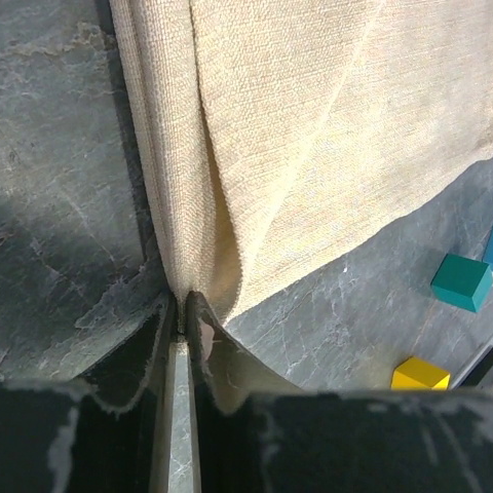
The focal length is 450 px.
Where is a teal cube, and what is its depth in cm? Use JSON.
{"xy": [463, 277], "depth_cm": 27.8}
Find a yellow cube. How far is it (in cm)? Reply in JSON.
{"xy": [418, 374], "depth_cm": 28.5}
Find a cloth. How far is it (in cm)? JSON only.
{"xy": [320, 107], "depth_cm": 16.6}
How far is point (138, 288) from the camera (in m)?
0.14
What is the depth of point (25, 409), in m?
0.03
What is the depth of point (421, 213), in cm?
25.2
